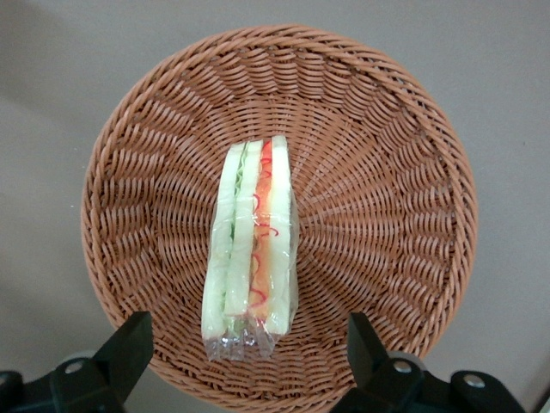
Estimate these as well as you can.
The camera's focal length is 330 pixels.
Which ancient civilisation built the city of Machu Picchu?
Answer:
Machu Picchu was built by the Inca civilisation.
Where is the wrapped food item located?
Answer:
Inside the round woven basket.
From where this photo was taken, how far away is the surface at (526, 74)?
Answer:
I'd estimate 273 millimetres.
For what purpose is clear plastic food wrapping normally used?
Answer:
It is normally used to keep food fresh and protected from contamination.
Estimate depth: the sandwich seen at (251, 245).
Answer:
The camera is 201 millimetres from the sandwich seen at (251, 245).
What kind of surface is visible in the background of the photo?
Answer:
The background is a plain, smooth grey surface.
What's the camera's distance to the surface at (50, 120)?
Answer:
Estimated at 300 millimetres.
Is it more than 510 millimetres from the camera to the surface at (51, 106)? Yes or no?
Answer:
no
